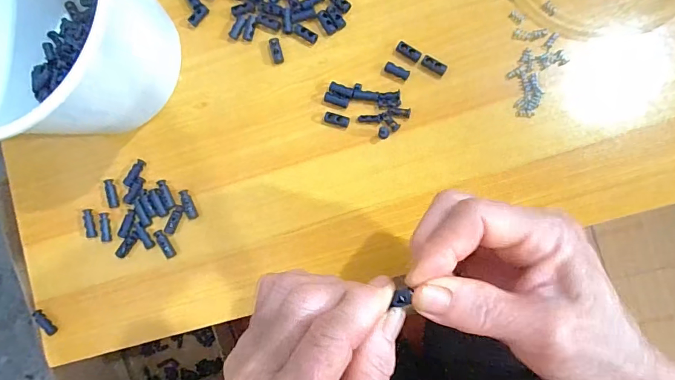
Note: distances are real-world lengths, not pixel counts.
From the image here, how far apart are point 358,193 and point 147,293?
0.188m

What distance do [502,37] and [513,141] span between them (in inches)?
2.95

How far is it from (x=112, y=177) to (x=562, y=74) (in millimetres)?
351

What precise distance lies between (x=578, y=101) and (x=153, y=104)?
1.015ft

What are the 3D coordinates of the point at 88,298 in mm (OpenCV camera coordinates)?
(-205, 89, 340)

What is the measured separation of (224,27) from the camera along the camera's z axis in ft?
1.080

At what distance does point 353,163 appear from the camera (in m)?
0.309

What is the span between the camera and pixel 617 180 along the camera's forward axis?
281mm

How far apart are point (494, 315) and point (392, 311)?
1.75 inches

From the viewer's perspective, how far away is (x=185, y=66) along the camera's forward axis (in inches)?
13.23

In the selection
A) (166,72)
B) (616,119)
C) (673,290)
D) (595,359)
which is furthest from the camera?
(673,290)

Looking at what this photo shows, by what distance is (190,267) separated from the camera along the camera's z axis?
330 mm

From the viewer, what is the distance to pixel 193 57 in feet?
1.096

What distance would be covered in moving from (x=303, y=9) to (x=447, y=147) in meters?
0.151

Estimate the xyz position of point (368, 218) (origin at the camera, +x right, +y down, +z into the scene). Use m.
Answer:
(0.023, 0.021, 0.306)

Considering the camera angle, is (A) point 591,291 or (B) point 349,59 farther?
(B) point 349,59

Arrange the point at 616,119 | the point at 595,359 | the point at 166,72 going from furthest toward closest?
the point at 166,72, the point at 616,119, the point at 595,359

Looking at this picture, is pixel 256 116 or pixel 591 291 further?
pixel 256 116

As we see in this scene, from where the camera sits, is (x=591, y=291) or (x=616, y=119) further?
(x=616, y=119)

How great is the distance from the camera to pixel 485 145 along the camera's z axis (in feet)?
0.967

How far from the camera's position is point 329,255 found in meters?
0.312

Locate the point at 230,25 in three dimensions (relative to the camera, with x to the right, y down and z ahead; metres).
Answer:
(-0.084, -0.129, 0.326)

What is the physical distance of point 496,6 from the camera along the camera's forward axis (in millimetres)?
299
